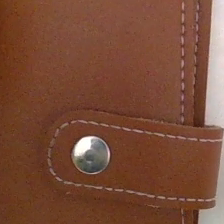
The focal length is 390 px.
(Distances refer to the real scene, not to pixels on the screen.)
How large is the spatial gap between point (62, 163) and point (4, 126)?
0.059ft

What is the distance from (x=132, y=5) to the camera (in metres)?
0.099

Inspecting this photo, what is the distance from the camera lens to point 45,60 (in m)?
0.101

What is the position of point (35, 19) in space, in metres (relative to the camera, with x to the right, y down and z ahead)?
(-0.020, -0.024, 0.100)

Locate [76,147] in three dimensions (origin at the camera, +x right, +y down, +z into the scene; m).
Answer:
(-0.009, 0.009, 0.100)

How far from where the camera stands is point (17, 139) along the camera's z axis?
0.334ft

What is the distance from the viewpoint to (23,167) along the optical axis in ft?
0.336

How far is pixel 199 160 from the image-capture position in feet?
0.328

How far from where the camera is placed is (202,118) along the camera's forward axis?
110mm

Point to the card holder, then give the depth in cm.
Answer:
(64,168), 10.1 cm

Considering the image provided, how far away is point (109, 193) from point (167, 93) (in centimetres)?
3.0

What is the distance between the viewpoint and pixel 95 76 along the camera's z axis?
0.100 meters

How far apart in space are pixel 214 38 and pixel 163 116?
0.032 meters

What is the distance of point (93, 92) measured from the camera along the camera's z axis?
0.101 m
